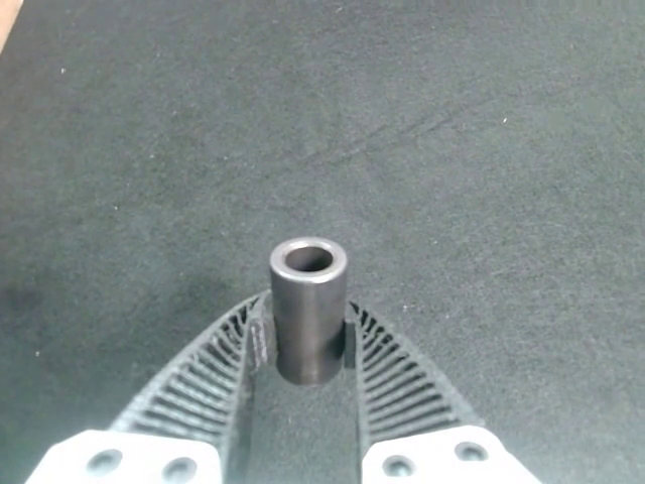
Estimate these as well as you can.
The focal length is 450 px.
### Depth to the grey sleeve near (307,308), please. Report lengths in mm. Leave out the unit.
114

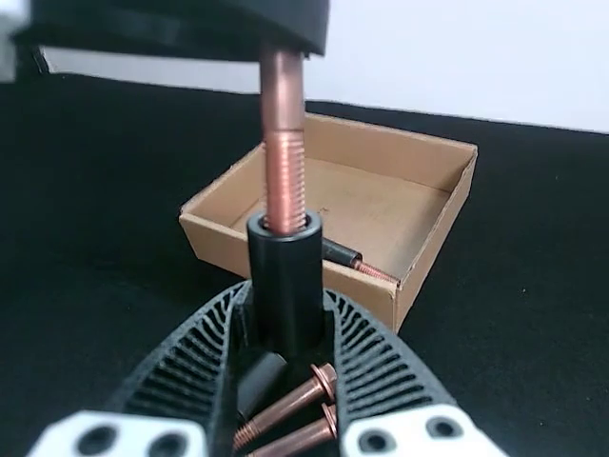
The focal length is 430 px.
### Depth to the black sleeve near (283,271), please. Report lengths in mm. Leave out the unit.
112

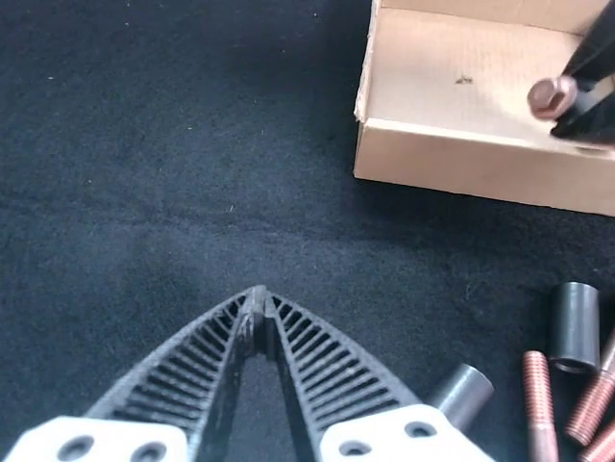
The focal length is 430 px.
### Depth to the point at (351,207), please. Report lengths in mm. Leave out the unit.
223

